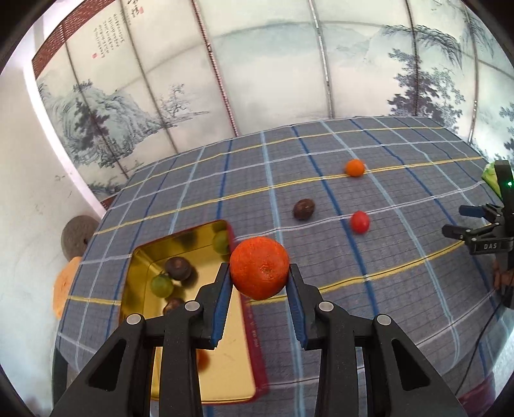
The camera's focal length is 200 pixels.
Looking at the picture, what's the actual width of the dark brown fruit at [304, 209]?
(A) 0.7 inches (B) 1.3 inches
Answer: B
Does the orange fruit at [259, 261] surpass 2.2 inches in width?
(A) No (B) Yes
Answer: A
What's farther from the viewpoint: the orange fruit at [259, 261] or the red tomato at [359, 220]?
(A) the orange fruit (B) the red tomato
Answer: B
